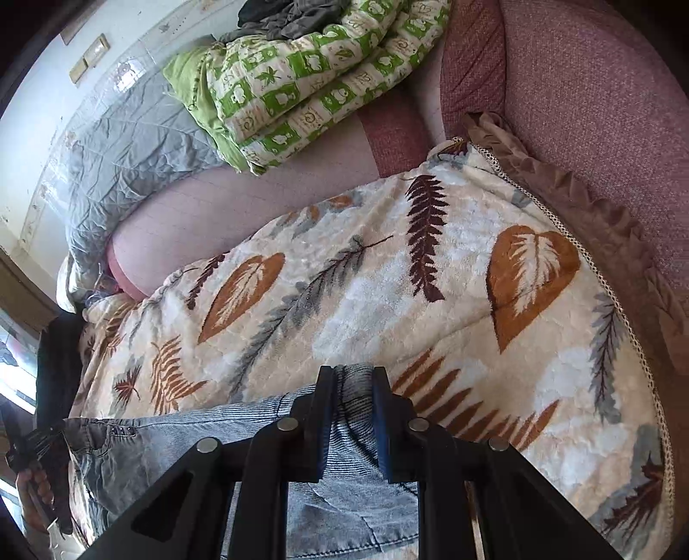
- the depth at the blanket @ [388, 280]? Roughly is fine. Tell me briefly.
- The blanket @ [388, 280] has a depth from the camera of 0.28 meters.
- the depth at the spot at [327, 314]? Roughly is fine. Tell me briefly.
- The spot at [327, 314] has a depth from the camera of 0.28 meters.
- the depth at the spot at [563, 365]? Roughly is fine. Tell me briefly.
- The spot at [563, 365] has a depth from the camera of 0.17 meters.
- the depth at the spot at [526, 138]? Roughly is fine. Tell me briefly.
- The spot at [526, 138] has a depth from the camera of 0.29 meters.
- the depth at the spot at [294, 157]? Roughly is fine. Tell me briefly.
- The spot at [294, 157] has a depth from the camera of 0.37 meters.
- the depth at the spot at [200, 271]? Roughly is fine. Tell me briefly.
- The spot at [200, 271] has a depth from the camera of 0.45 meters.
